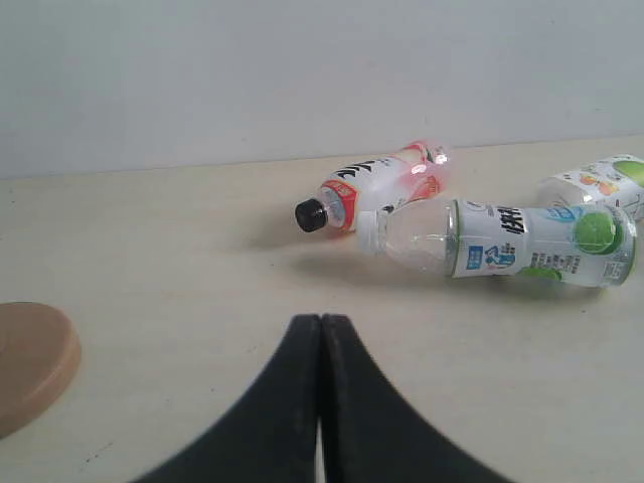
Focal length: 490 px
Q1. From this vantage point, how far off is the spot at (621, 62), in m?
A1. ~0.675 m.

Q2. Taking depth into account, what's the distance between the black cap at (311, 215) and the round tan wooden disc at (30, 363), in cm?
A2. ~25.3 cm.

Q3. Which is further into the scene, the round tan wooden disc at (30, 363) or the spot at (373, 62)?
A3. The spot at (373, 62).

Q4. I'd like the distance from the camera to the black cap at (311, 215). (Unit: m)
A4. ~0.475 m.

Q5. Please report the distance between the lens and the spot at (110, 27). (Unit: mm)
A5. ~576 mm.

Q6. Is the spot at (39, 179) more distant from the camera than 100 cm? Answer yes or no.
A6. No.

